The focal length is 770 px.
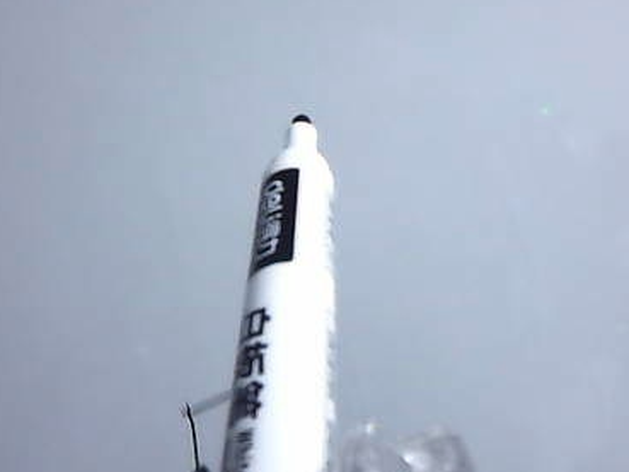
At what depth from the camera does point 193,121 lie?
46.3 cm

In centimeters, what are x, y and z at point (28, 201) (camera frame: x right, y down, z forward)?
(-17.9, -2.2, 49.5)

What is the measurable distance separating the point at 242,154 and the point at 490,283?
0.160 m

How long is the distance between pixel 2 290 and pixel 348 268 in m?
0.223

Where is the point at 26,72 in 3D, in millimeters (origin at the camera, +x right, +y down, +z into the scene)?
(-182, -104, 496)

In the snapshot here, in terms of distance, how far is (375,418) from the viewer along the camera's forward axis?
434 mm

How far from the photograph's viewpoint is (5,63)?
0.500m

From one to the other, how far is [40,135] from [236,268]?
0.511ft

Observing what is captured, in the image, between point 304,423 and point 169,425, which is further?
point 169,425

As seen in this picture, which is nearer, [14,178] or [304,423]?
[304,423]

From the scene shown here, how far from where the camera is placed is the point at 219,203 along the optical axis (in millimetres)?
459

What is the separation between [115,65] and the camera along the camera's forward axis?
47.8 centimetres

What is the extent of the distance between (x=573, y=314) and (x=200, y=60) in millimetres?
257

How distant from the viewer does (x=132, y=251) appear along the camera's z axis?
0.474 meters

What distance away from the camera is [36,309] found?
1.611 feet

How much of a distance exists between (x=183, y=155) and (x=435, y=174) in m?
0.152

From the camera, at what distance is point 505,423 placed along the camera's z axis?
1.365ft

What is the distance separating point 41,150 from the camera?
493 millimetres

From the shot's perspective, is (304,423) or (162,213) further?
(162,213)

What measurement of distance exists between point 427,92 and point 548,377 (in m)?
0.165

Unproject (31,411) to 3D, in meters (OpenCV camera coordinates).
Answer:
(-0.171, 0.106, 0.491)
